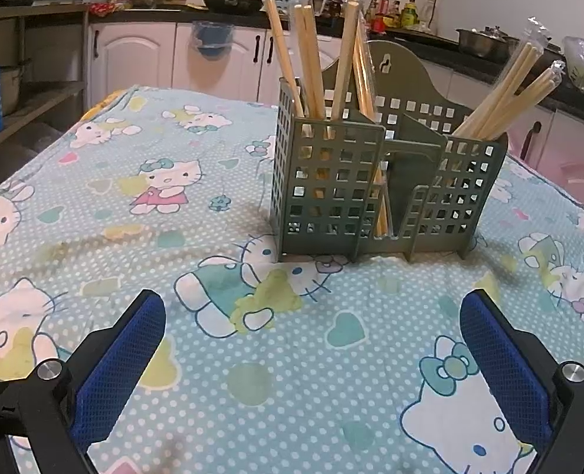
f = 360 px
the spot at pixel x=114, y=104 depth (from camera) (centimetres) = 50.2
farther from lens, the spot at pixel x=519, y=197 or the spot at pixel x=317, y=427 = spot at pixel x=519, y=197
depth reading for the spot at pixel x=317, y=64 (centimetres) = 18.7
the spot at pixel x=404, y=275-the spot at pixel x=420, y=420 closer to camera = spot at pixel x=420, y=420
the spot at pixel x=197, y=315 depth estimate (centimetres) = 20.7
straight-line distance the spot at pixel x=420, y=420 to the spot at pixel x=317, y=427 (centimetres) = 5.4
